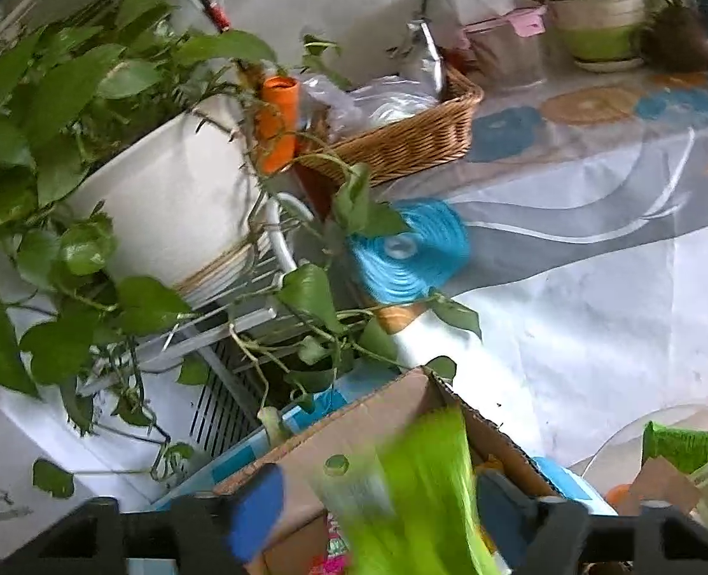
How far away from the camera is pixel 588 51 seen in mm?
515

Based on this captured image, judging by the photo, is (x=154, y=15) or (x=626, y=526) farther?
(x=154, y=15)

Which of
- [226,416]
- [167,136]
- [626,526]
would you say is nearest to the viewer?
[626,526]

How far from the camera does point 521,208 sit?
0.380 meters

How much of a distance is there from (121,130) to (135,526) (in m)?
0.348

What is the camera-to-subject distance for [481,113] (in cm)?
52.6

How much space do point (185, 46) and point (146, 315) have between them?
0.191 meters

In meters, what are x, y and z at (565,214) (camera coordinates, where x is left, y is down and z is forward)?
(-0.181, -0.067, 0.380)

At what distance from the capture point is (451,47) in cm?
54.8

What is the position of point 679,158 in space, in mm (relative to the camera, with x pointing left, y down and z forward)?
(-282, -125, 336)

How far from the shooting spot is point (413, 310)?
434 mm

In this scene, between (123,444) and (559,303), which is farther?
(123,444)

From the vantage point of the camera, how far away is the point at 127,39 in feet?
0.959

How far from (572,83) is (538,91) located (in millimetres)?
49

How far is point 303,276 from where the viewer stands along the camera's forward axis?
0.341 meters

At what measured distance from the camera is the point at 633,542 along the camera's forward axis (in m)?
0.061

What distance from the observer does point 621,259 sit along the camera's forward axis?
400 mm

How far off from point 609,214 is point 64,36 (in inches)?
19.30

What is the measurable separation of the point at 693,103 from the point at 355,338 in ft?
1.371

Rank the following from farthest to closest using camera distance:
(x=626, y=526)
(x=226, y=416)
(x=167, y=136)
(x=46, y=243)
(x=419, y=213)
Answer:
(x=226, y=416) > (x=419, y=213) > (x=167, y=136) > (x=46, y=243) > (x=626, y=526)

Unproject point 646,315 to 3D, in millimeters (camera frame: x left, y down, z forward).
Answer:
(-307, 21, 432)

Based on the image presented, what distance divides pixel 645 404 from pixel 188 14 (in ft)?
2.211

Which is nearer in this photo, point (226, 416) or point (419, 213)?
point (419, 213)
